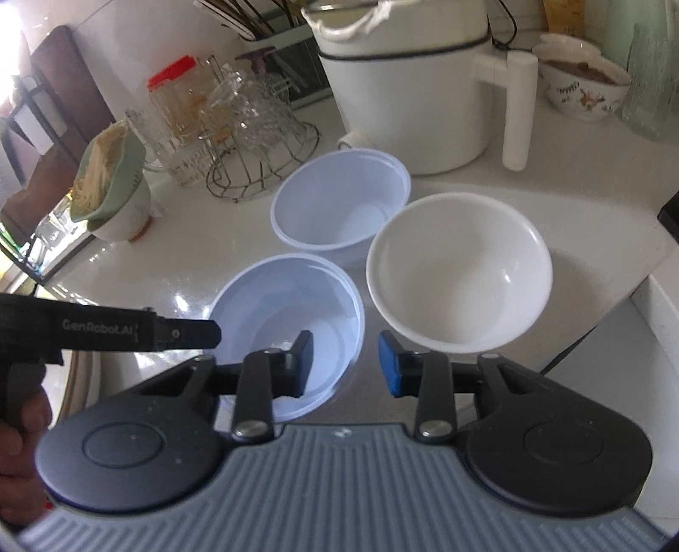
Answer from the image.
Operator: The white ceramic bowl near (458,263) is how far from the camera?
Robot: 0.239m
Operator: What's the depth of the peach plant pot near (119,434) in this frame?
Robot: There isn't a peach plant pot in this view.
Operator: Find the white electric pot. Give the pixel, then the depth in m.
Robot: (415,80), 0.218m
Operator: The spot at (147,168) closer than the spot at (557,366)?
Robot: no
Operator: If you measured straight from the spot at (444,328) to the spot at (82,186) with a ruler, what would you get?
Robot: 0.498m
